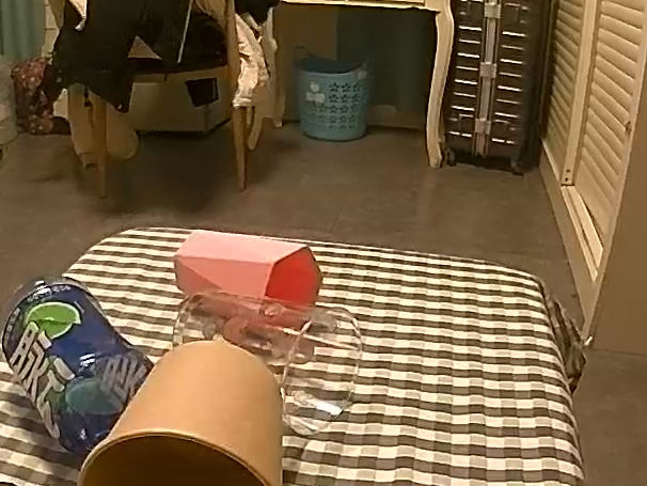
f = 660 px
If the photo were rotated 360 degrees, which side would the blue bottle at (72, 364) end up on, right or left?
left

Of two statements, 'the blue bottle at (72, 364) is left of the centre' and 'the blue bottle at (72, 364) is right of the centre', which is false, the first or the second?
the second

